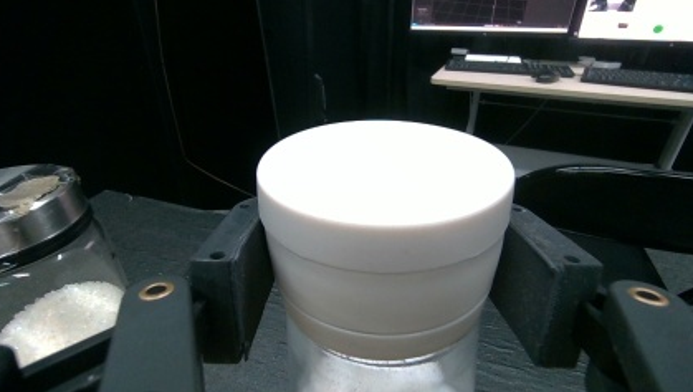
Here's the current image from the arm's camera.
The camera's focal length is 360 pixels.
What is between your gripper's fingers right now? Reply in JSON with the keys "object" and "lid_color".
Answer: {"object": "jar", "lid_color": "white"}
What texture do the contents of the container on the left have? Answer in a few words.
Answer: White and grainy, like coarse crystals
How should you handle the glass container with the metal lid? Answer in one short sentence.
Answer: Grip it gently and keep it upright so the glass doesn't break and the contents don't spill.
Is point [546, 40] or is the white-lidded jar near [384, 245] the farther one from the camera?
Answer: point [546, 40]
Compared with point [105, 133], is point [535, 38] farther from the camera? (Y/N)
Answer: Y
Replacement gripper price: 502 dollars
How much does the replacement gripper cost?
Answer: The replacement gripper costs 502 dollars.
